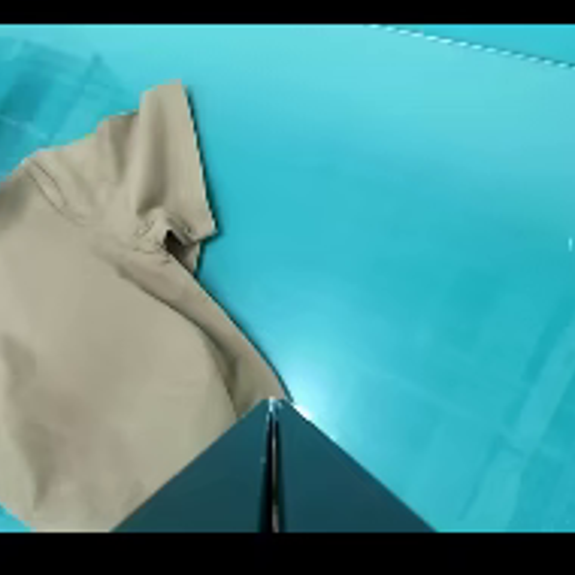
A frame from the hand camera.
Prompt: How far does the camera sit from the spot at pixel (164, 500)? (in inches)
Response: 4.4in

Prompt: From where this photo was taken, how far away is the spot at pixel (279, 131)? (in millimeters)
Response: 639mm

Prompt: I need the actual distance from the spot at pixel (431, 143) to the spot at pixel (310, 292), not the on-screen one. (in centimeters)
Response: 16.0cm

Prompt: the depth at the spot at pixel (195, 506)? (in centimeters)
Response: 10.9cm

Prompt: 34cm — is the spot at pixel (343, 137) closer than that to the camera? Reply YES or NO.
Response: NO

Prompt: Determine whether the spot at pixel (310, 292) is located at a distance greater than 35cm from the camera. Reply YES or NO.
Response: YES

